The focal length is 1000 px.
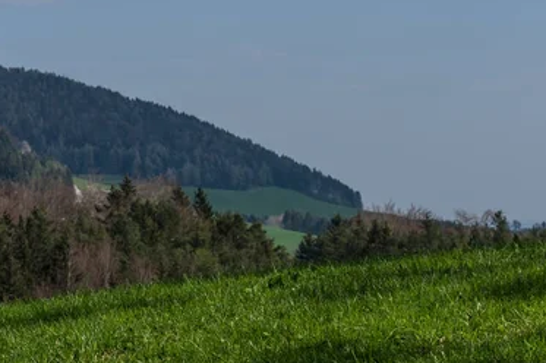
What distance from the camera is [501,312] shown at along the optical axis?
1095 cm

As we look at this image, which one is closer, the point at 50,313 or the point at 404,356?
the point at 404,356

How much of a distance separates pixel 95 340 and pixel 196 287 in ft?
11.3

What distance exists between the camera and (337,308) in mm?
12445

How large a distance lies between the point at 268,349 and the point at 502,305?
2.69m

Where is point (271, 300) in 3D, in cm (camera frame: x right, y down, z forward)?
(-2, 165, 1388)

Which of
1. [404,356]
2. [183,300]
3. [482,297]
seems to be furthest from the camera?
[183,300]

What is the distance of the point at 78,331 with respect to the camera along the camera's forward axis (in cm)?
1349

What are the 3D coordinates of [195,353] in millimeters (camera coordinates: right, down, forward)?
(-866, 1920, 11252)

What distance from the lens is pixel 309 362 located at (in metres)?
9.95

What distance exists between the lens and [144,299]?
1573 cm

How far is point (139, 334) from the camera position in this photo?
1271 centimetres

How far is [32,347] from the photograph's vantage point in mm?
13243

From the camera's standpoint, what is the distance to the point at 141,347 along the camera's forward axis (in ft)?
39.4

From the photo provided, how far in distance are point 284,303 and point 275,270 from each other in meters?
3.86

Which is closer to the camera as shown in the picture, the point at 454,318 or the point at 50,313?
the point at 454,318

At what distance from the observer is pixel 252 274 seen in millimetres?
17264

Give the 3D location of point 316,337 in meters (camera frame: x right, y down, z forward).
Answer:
(0.48, 1.69, 10.93)

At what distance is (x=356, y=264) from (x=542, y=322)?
676cm

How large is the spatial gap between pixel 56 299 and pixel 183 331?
623 cm

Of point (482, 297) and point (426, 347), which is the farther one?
point (482, 297)

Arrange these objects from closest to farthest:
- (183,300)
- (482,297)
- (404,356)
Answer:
(404,356) → (482,297) → (183,300)

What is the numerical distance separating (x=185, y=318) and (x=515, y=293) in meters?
4.35
